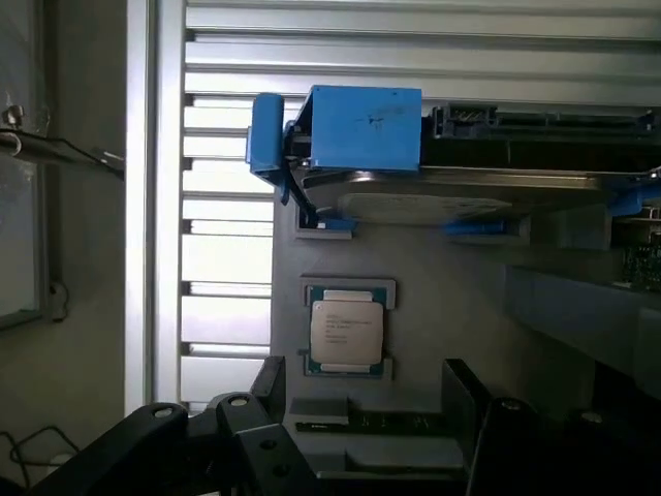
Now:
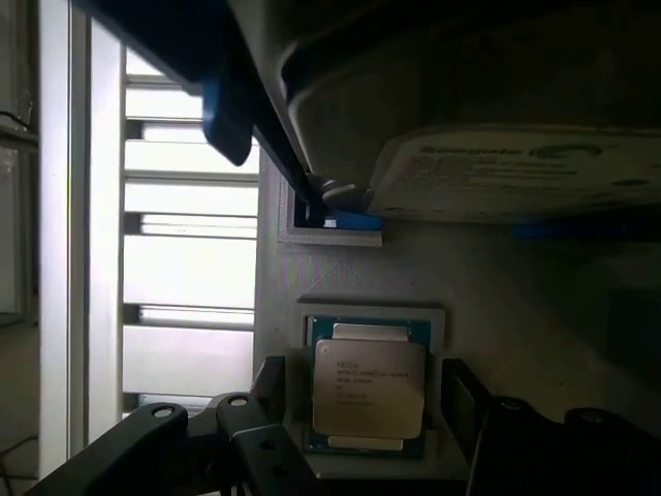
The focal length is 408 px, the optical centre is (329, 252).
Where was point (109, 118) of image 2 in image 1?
[172, 155]
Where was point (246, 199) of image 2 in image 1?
[265, 210]
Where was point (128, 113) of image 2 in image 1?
[185, 152]
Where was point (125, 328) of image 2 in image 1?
[183, 297]
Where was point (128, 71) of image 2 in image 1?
[185, 125]
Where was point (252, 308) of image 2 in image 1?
[270, 283]
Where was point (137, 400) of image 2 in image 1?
[188, 349]
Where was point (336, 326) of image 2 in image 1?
[325, 292]
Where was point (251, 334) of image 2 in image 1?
[269, 300]
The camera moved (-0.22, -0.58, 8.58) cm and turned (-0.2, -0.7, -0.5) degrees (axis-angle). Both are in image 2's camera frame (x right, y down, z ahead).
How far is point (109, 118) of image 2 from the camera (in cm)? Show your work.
In image 1: (172, 155)
Lens distortion: small
Without the rotation = (172, 155) rotated by (0.2, 0.7, 0.5) degrees = (178, 153)
Parallax in x = 178 - 109 = 69 px
Pixels from centre = 178 - 329 = -151 px
Depth = (focal length * move right - pixels from centre * move ahead) / parallax = (408 * (-0.22) - (-151) * 8.58) / 69 = (-89.76 - (-1295.58)) / 69 = 1205.82 / 69 = 17.5 cm
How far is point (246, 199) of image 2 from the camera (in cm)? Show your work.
In image 1: (265, 210)
Lens distortion: small
Without the rotation = (265, 210) rotated by (0.2, 0.7, 0.5) degrees = (270, 208)
Parallax in x = 270 - 246 = 24 px
Pixels from centre = 270 - 329 = -59 px
Depth = (focal length * move right - pixels from centre * move ahead) / parallax = (408 * (-0.22) - (-59) * 8.58) / 24 = (-89.76 - (-506.22)) / 24 = 416.46 / 24 = 17.4 cm
